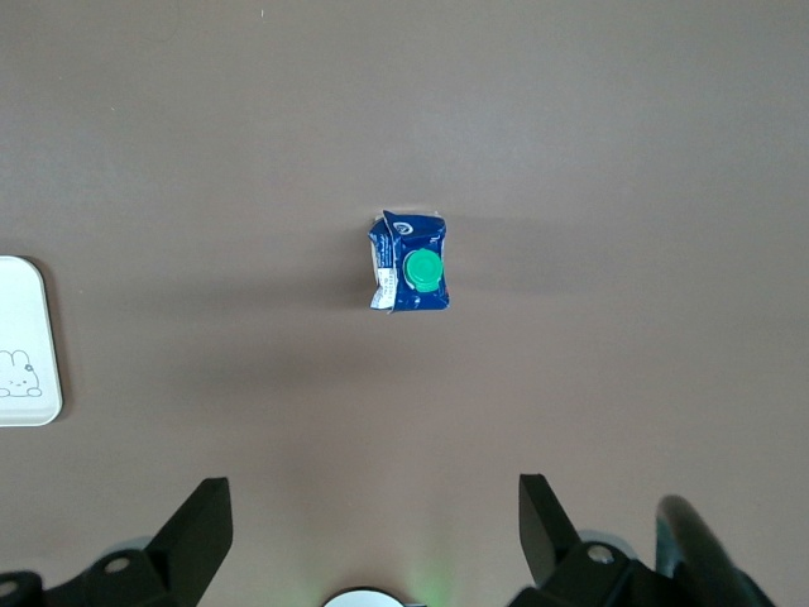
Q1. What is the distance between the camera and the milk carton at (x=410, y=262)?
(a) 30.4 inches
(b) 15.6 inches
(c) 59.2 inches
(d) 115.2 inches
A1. b

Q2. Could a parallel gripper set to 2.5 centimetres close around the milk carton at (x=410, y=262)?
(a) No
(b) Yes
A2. a

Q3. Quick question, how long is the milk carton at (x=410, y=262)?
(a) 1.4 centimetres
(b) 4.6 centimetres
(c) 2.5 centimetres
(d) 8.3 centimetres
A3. d

